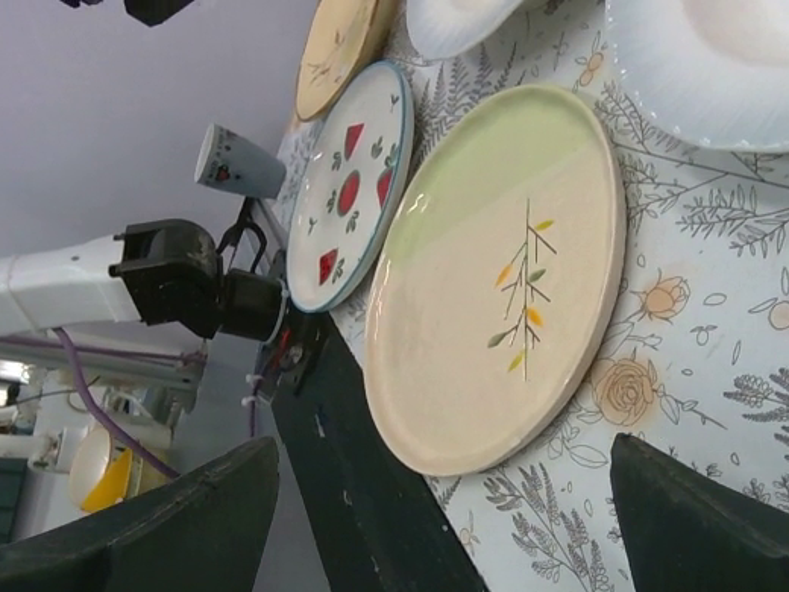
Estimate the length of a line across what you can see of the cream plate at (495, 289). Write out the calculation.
Physical size ≈ 19.9 cm
Edges: (433, 475), (562, 89)
Size in the image = sqrt((562 - 433)^2 + (475 - 89)^2) = 407 px
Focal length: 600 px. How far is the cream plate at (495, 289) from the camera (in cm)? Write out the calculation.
Depth = focal length * physical size / size in the image = 600 * 19.9 / 407 = 29.3 cm
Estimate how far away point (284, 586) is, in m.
0.466
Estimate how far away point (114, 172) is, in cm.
73.1
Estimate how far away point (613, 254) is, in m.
0.237
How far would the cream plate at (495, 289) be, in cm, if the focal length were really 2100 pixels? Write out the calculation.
Depth = focal length * physical size / size in the image = 2100 * 19.9 / 407 = 102.7 cm
